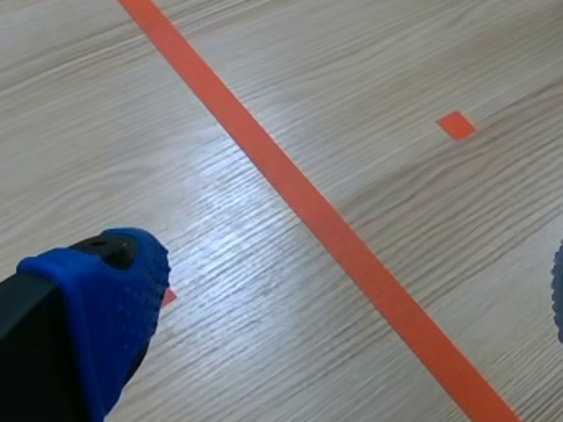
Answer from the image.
the camera and the surface at x=503, y=7 more than 1.1 m apart?
Options: Yes | No
Answer: No
How far apart, point to point, are the surface at x=409, y=128 and the surface at x=364, y=318?
Options: 0.064 m | 0.136 m
Answer: 0.136 m
distance camera the surface at x=537, y=409
Options: 0.304 m | 0.616 m | 0.150 m | 0.074 m
Answer: 0.304 m
Give me the depth of the surface at x=527, y=298.
Options: 0.339 m | 0.226 m | 0.757 m | 0.506 m
Answer: 0.339 m
So how far is the surface at x=503, y=7 from the surface at x=149, y=205?
Options: 0.303 m | 0.103 m | 0.177 m
Answer: 0.303 m
Say the depth of the surface at x=149, y=205.
Options: 0.196 m | 0.361 m
Answer: 0.361 m
does the surface at x=364, y=318 exceed 0.1 m in distance from the camera
Options: Yes | No
Answer: Yes
Need depth of the surface at x=244, y=342 from the camera.
Options: 0.471 m | 0.698 m | 0.317 m
Answer: 0.317 m
